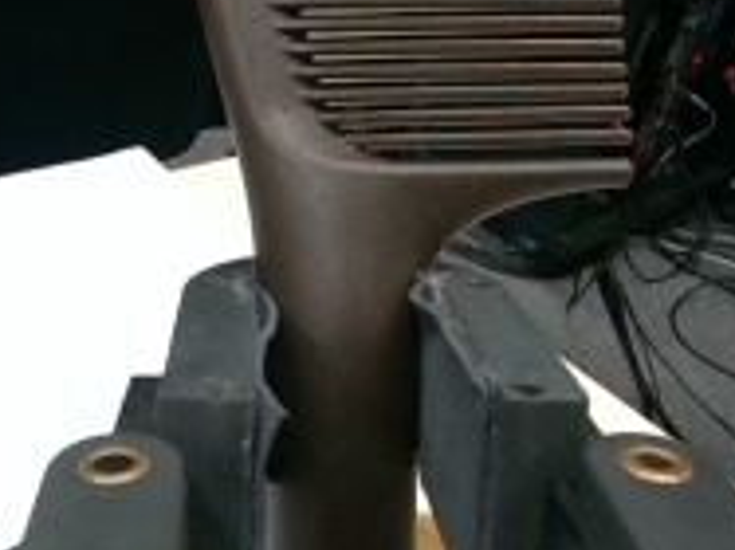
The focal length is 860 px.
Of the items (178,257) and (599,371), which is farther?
(599,371)

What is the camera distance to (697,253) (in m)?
1.779

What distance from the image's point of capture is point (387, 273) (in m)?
0.097

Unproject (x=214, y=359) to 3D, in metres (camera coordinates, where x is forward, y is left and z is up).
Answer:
(0.080, 0.015, -0.008)

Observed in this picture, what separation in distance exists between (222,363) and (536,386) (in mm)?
29

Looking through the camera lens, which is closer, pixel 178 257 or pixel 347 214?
pixel 347 214

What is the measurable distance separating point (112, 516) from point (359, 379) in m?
0.041

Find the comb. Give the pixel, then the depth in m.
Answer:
[418, 5], 0.097 m

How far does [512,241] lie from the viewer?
1.613 metres

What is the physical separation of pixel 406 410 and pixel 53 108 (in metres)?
0.859

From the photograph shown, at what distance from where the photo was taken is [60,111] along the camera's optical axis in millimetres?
880

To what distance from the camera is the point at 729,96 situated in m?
1.779

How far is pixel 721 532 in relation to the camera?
64 millimetres

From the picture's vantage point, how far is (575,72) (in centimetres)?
9.9

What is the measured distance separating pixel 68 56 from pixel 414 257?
0.849 metres

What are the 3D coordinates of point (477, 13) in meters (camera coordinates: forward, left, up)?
(0.098, -0.012, 0.029)

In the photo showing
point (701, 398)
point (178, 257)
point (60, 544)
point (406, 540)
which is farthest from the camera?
point (701, 398)

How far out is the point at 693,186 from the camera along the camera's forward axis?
71.64 inches
